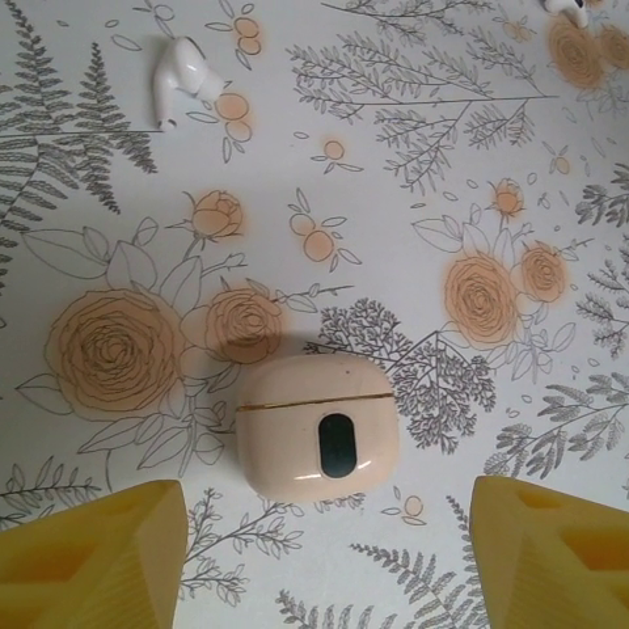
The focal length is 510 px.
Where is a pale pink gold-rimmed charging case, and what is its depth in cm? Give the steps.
Location: (316, 416)
Edges: (236, 428), (397, 428)
Apparent span = 397 - 236 = 161 px
Physical span ≈ 5.2 cm
Depth = focal length · physical span / apparent span = 510 · 5.2 / 161 = 16.5 cm
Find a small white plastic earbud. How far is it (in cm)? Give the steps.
Location: (181, 68)
Edges: (154, 95), (207, 62)
Apparent span = √((207 - 154)² + (95 - 62)²) = 62 px
Physical span ≈ 2.2 cm
Depth = focal length · physical span / apparent span = 510 · 2.2 / 62 = 18.1 cm
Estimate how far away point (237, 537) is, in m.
0.16
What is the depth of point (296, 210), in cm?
19.3
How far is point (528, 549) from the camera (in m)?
0.07
